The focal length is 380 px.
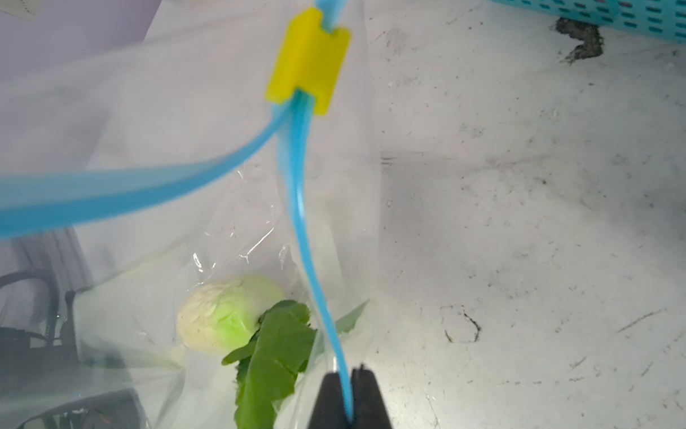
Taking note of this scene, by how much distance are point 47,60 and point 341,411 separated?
63.6 centimetres

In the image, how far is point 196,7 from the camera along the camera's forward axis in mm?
453

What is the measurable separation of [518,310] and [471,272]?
0.099 ft

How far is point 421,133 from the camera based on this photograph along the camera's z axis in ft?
0.836

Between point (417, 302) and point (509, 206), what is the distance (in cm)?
7.8

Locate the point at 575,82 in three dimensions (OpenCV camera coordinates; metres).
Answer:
(0.129, -0.069, 0.204)

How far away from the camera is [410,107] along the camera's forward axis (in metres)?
0.262

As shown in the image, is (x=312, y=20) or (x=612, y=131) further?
(x=612, y=131)

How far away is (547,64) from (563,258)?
0.341ft

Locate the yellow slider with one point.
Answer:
[309,62]

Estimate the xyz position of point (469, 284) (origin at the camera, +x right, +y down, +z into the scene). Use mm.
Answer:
(74, 37, 226)

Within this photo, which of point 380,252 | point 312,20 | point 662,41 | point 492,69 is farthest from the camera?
point 380,252

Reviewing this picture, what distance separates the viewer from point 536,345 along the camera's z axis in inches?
8.03

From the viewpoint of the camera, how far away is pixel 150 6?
1.801 feet

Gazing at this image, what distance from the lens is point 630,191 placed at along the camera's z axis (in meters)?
0.186

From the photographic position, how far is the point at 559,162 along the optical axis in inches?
8.07

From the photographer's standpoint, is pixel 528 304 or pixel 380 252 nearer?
pixel 528 304

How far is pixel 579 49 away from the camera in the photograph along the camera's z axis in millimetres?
204

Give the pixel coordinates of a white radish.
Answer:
[220, 314]
